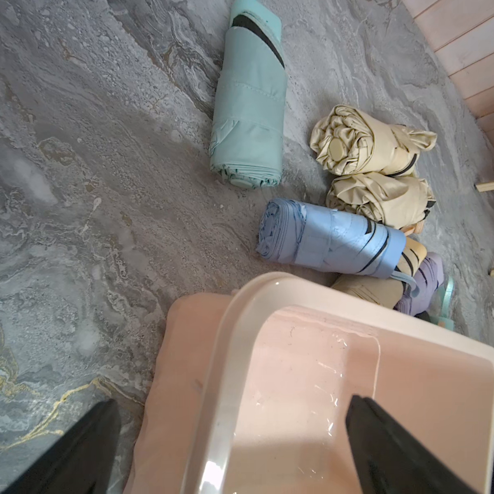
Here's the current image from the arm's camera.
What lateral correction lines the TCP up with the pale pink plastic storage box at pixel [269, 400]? 3.8 centimeters to the right
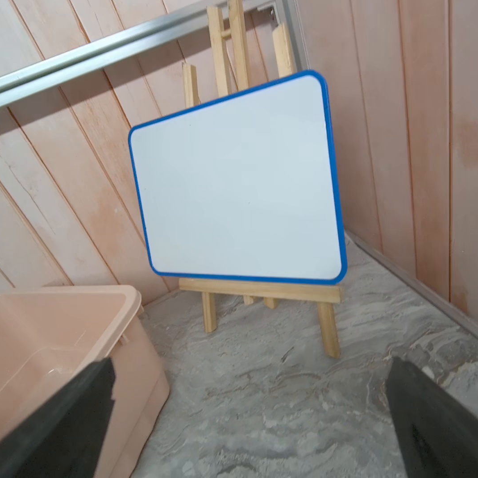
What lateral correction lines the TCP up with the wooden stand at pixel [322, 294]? 7.0 centimeters to the right
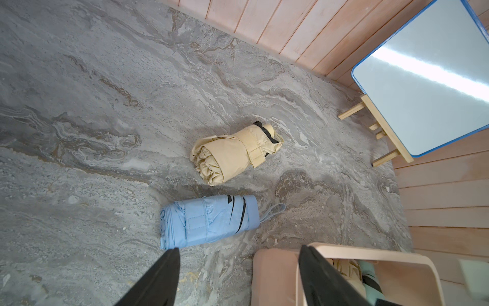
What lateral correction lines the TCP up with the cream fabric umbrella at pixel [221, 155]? 2.7 centimeters to the left
